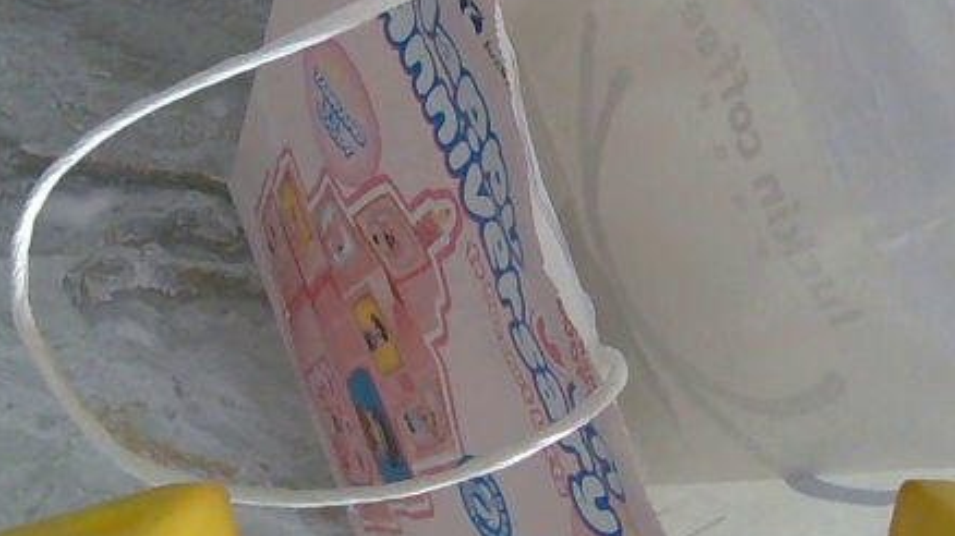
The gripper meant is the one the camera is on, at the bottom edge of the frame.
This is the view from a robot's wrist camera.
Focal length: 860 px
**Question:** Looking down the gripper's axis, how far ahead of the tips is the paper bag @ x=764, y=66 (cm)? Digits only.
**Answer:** 17.6

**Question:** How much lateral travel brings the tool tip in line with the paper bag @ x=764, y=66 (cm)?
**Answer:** 6.0 to the right

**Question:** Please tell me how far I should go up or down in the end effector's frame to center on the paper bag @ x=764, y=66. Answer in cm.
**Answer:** 0.2 up

